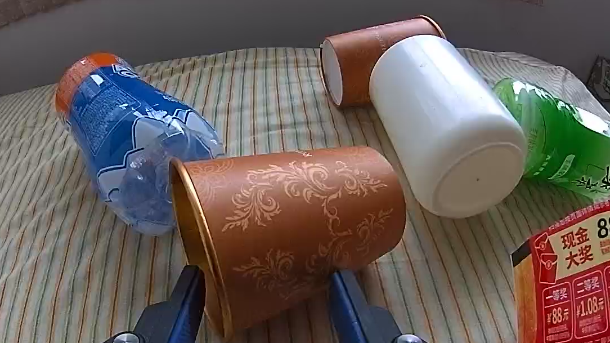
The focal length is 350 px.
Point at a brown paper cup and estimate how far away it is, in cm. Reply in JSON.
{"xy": [267, 225], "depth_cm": 10.6}
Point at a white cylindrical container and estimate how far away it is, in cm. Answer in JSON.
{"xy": [454, 136], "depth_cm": 14.0}
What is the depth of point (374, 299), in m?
0.15
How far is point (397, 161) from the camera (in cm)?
21.2
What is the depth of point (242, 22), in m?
0.39
